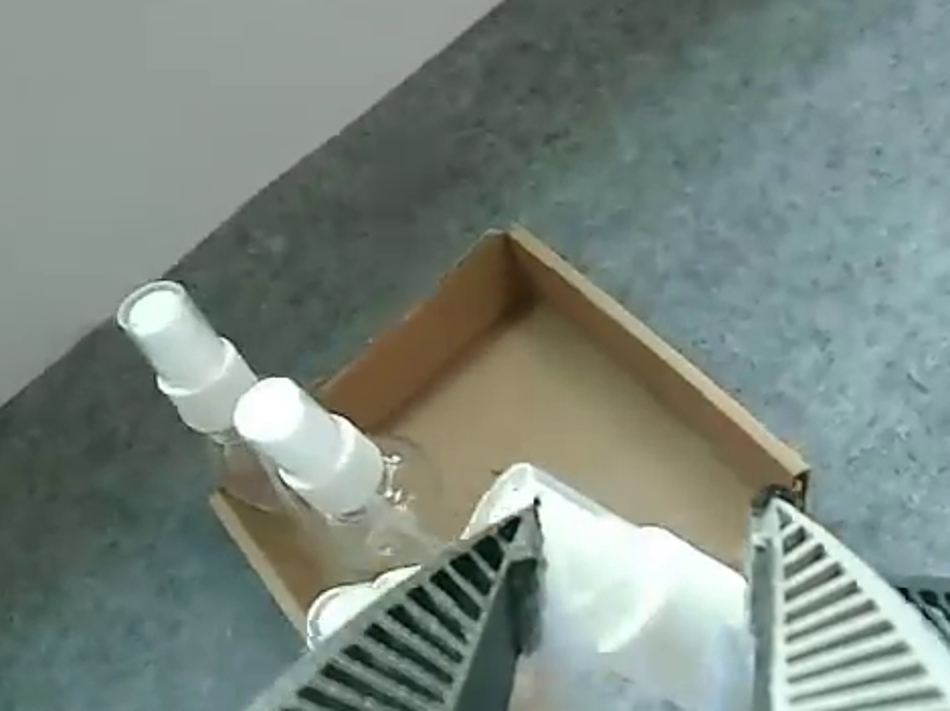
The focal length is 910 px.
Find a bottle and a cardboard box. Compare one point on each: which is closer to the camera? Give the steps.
Bottle: pixel (205, 374), depth ≈ 24.9 cm
Cardboard box: pixel (518, 364), depth ≈ 37.1 cm
Compare the depths: 24.9 < 37.1
Answer: bottle
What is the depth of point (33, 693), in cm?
36.4
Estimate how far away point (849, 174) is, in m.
0.373
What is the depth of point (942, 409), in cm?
32.1
